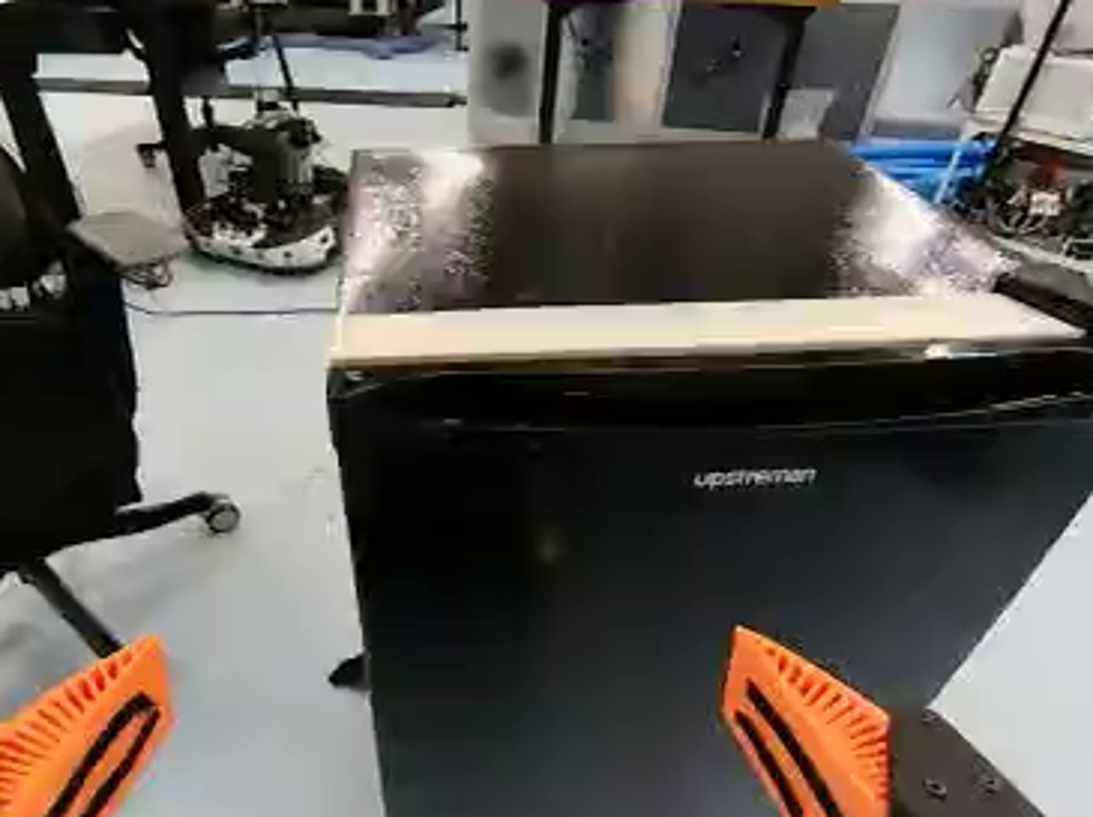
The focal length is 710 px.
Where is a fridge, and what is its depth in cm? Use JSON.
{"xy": [645, 225], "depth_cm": 50.2}
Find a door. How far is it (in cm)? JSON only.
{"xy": [615, 573], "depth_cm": 44.2}
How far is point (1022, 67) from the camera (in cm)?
204.2
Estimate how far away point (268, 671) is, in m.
1.144
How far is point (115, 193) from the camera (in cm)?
289.4
